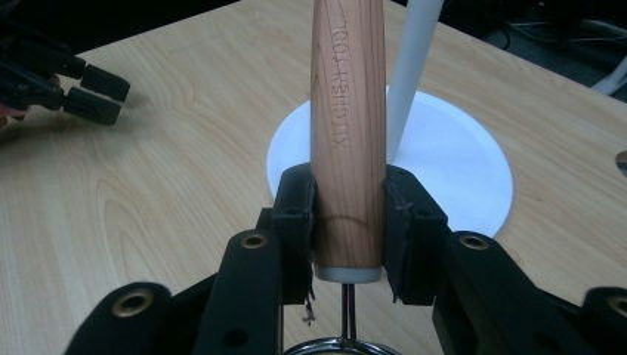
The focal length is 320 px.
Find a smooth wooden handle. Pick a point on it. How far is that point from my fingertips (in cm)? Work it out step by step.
Where the fingertips would meet: at (338, 195), depth ≈ 11.2 cm
Smooth wooden handle: at (349, 46), depth ≈ 9.1 cm
Forward = object depth − fingertip depth = 9.1 − 11.2 = -2.1 cm
Right of the fingertips ≈ 0.2 cm
Down from the fingertips ≈ -4.4 cm
Straight-line distance = √(forward² + right² + down²) = √((-2.1)² + 0.2² + (-4.4)²) = 4.9 cm
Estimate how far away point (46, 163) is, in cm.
30.7
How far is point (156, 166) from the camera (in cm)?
30.1
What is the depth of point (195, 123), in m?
0.338
